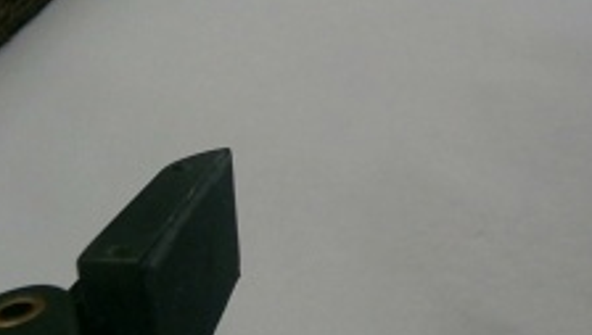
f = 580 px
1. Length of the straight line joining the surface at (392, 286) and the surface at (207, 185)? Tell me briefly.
About 10.6 cm.
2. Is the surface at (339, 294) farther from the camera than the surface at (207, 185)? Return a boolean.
true
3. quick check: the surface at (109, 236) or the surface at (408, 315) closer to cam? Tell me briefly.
Going with the surface at (109, 236).
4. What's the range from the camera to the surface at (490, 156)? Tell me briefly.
18.8 cm.
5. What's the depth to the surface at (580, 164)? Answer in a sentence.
It's roughly 17.2 cm from the lens.
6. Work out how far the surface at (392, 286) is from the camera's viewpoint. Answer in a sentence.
The surface at (392, 286) sits about 18.1 cm away.
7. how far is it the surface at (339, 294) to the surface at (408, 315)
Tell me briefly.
Straight line: 2.5 cm.
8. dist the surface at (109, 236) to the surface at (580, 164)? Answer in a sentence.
They're about 14.8 cm apart.
